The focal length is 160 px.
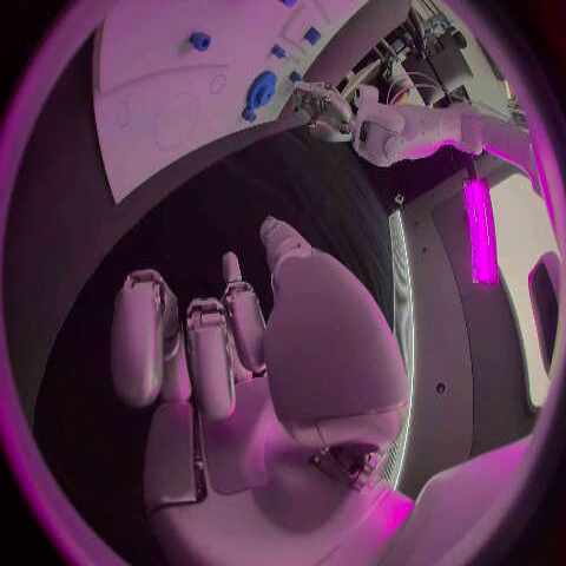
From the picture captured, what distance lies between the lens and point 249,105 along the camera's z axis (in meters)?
0.203

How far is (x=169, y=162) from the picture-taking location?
0.159 m

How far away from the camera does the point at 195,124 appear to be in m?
0.151

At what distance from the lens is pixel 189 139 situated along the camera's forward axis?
0.537 ft

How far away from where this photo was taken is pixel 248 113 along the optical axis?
0.213 metres

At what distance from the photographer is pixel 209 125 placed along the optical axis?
0.176 m

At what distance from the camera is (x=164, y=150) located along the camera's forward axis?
0.454 ft

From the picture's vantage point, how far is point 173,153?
6.18 inches
